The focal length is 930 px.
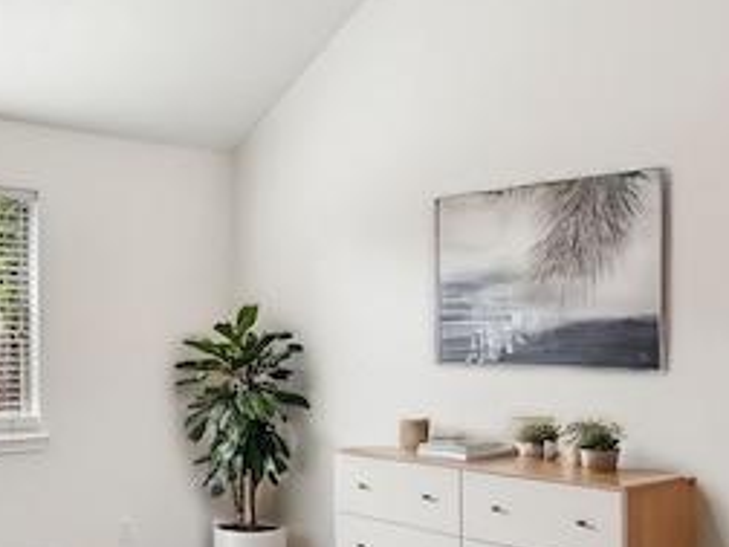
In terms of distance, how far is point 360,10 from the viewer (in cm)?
467

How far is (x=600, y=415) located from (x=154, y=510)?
7.72ft

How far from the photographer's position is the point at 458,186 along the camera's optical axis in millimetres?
4242

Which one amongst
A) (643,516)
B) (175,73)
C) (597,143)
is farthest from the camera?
(175,73)

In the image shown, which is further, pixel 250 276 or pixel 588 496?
pixel 250 276

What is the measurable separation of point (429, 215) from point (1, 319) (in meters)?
2.09

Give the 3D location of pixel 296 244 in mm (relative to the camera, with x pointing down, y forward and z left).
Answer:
(-148, 4935, 374)

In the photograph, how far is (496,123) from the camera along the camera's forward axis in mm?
4125

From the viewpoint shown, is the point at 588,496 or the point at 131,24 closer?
the point at 588,496

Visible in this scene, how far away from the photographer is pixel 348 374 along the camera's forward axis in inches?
183

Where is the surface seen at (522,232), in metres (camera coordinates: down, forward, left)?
(-0.16, 4.00, -0.60)

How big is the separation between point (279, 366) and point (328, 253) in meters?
0.67

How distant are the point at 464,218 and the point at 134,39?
1.67 m

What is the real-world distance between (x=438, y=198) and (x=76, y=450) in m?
2.14

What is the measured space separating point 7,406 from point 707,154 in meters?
3.18

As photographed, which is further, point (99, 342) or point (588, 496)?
point (99, 342)

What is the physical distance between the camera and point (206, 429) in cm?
476

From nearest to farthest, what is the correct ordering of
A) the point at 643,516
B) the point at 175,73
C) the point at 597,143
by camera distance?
1. the point at 643,516
2. the point at 597,143
3. the point at 175,73

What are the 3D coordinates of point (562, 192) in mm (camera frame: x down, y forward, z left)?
(-306, 3890, -729)

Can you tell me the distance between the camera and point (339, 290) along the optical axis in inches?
185

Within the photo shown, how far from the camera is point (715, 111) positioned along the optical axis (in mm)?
3534

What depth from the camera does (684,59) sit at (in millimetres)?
3615

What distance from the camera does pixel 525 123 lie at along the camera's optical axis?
4.03 m
